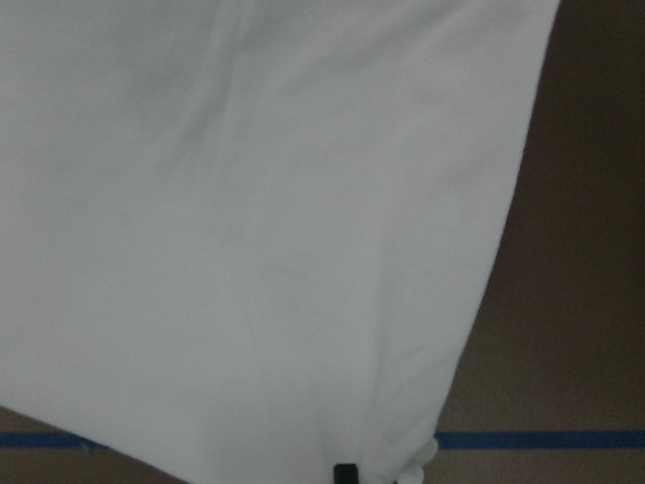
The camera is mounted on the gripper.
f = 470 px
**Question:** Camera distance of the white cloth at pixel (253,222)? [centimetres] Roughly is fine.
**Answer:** 23

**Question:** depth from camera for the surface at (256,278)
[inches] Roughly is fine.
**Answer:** 9

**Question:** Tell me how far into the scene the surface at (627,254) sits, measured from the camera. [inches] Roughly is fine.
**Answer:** 9

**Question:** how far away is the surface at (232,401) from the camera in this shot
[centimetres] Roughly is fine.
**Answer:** 24

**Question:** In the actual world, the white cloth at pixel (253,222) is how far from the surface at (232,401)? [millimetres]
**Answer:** 96

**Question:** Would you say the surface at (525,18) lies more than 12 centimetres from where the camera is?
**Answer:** yep

